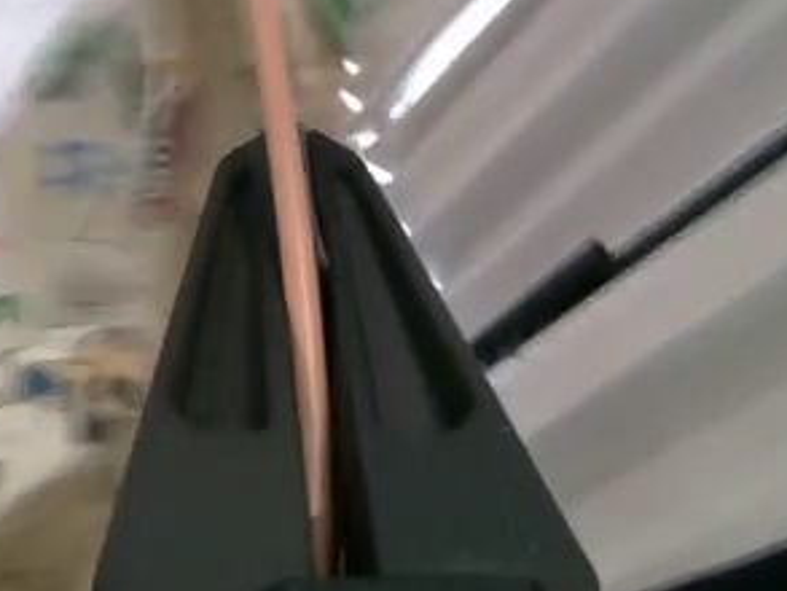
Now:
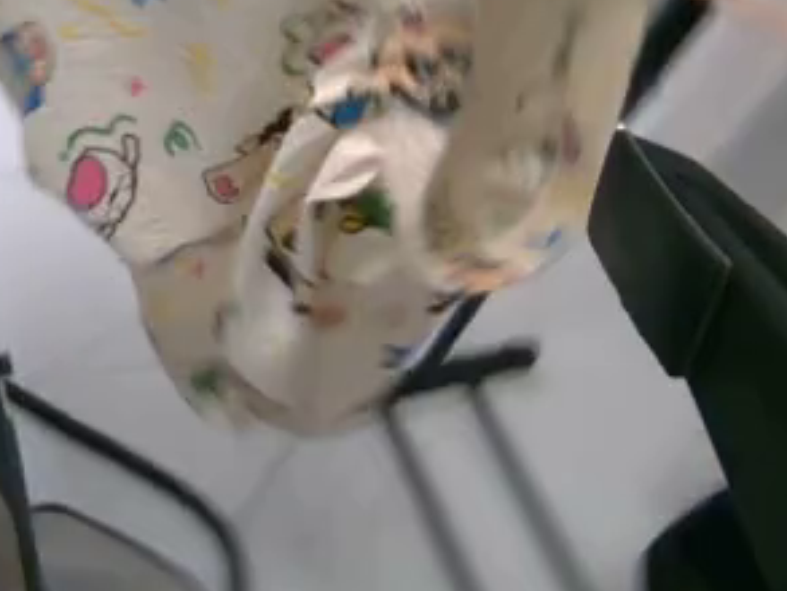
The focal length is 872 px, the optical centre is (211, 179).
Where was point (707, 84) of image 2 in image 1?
[553, 354]
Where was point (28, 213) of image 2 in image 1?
out of view
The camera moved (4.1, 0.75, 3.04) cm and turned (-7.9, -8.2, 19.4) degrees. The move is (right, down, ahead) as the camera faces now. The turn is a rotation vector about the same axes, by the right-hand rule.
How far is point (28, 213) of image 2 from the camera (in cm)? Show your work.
Match in image 1: out of view, so can't triangulate
Depth ~ 130.8 cm
